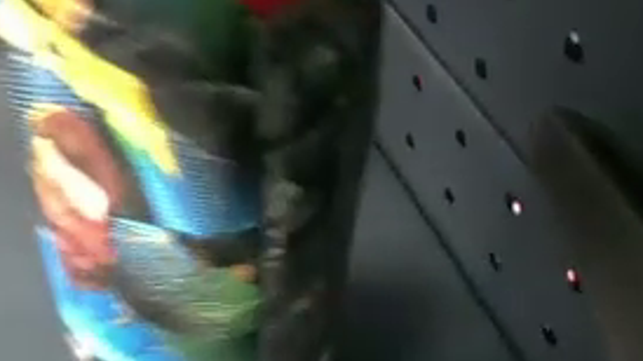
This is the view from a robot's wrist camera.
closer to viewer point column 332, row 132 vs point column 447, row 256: point column 332, row 132
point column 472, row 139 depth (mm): 229
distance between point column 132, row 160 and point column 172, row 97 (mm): 14
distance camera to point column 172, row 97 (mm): 105
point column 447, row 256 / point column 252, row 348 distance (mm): 124
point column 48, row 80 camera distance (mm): 106
